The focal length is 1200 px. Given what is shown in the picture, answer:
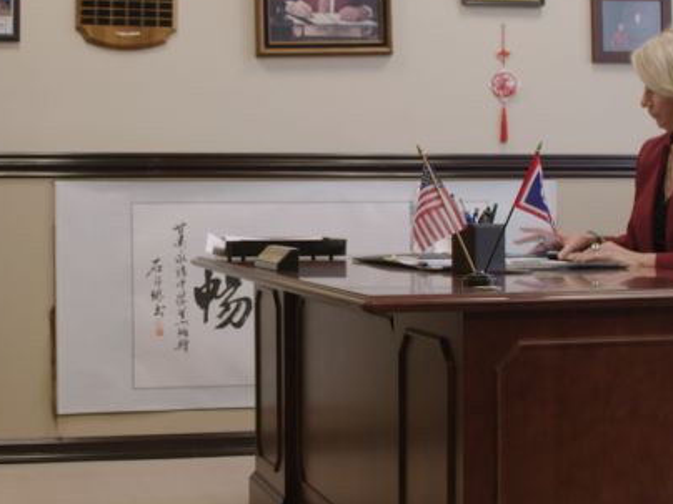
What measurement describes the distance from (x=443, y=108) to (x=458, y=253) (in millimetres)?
2068

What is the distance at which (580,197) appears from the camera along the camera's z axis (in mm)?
4511

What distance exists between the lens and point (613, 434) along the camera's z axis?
205 centimetres

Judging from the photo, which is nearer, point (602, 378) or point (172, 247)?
point (602, 378)

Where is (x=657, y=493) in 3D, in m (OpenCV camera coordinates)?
(0.53, 0.40, 2.07)

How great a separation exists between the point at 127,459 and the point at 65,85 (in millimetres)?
1283

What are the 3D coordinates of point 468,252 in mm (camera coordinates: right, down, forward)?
(242, -1, 2270)

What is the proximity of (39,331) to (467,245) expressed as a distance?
2140 millimetres

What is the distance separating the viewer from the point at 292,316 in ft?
10.0

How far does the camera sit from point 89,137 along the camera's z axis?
158 inches

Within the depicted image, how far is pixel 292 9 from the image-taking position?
4.16 metres

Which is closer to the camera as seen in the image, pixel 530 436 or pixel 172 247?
pixel 530 436

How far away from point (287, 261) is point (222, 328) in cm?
160

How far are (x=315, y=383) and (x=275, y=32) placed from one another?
1653 mm

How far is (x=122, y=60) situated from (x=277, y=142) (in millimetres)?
604

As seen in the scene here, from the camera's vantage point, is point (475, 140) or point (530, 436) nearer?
point (530, 436)

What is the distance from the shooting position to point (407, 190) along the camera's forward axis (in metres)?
4.31

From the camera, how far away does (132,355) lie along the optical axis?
406 cm

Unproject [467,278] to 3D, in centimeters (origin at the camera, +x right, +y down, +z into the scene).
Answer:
(22, 5, 213)

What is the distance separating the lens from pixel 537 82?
4.45m

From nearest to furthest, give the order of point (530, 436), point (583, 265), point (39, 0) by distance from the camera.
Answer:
point (530, 436) → point (583, 265) → point (39, 0)

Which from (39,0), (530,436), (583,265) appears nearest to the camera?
(530,436)

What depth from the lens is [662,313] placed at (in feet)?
6.76
